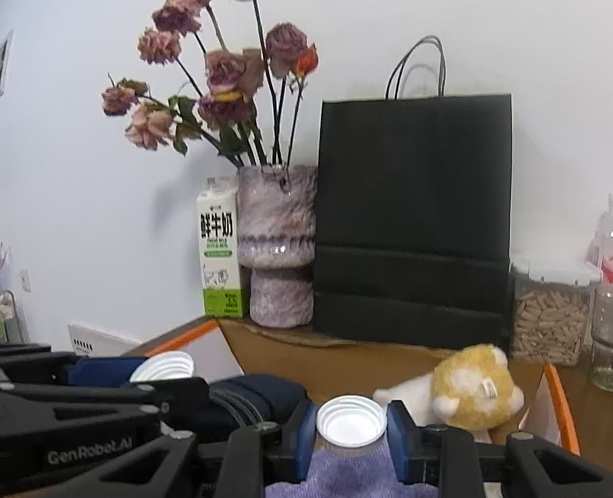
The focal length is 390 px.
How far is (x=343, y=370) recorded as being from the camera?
13.75 inches

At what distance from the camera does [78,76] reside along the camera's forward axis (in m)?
0.96

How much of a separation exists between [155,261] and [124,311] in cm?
21.3

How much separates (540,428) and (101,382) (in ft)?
0.97

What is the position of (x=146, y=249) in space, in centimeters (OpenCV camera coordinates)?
(-38.0, -0.9, 87.9)

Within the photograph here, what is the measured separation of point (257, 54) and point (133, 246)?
2.022 ft

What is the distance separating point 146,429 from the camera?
11.5 cm

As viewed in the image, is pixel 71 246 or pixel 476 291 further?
pixel 71 246

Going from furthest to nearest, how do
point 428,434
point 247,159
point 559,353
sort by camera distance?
point 247,159
point 559,353
point 428,434

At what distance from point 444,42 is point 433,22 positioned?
0.131 ft

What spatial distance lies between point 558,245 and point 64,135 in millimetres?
1288

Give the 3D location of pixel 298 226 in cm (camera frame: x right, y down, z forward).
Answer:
(-1.1, -3.2, 55.8)

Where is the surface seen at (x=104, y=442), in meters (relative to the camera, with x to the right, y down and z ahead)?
(-0.065, 0.056, 0.099)

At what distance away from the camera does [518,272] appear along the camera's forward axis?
41.6 cm

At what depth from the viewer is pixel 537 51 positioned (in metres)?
0.45

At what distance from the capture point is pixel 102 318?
1.03 meters

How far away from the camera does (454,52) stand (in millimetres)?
513

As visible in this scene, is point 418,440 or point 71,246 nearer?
point 418,440

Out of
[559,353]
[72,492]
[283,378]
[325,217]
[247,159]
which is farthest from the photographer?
[247,159]

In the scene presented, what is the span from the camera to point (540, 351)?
411mm

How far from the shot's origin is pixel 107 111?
0.58 meters

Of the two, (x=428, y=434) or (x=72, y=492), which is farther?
(x=428, y=434)

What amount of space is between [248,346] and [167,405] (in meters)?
0.23
